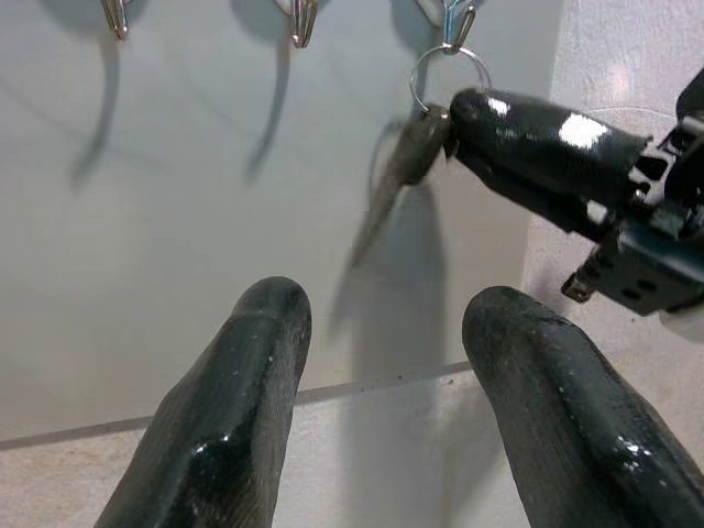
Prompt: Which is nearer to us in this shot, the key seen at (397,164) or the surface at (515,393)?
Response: the surface at (515,393)

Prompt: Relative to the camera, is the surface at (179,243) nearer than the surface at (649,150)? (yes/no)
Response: no

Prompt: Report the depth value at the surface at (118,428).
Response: 0.208 meters

